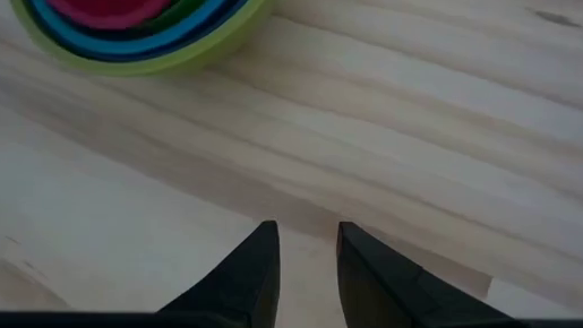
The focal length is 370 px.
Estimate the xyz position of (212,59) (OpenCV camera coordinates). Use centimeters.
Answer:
(-4.6, -6.0, 21.0)

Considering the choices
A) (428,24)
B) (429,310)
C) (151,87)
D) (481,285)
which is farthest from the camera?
(151,87)

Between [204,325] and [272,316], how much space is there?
57mm

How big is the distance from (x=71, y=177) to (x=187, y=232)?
0.355ft

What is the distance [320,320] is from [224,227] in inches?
3.46

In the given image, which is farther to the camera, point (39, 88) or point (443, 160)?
point (39, 88)

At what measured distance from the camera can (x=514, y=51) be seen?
0.241 m

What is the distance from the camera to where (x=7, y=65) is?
12.04 inches

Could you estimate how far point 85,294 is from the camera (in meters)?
0.262

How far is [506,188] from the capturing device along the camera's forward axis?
0.229 m

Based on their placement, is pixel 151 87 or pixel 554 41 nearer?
pixel 554 41

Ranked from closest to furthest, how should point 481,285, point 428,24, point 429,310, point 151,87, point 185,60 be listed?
point 429,310, point 185,60, point 481,285, point 428,24, point 151,87

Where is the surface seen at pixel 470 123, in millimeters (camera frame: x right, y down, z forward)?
(113, -25, 238)

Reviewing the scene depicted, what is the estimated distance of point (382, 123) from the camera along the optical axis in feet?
0.810

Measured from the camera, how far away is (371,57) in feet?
0.838

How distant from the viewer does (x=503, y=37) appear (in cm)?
24.3

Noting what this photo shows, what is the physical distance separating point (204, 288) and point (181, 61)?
0.153 meters

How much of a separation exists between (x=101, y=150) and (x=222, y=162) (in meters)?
0.101

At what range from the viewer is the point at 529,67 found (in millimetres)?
238

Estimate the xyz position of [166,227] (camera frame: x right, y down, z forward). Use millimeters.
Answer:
(-90, 46, 260)

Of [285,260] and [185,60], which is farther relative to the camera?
[285,260]

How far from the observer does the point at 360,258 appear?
8.2 cm

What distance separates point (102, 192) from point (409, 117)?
22.9 centimetres
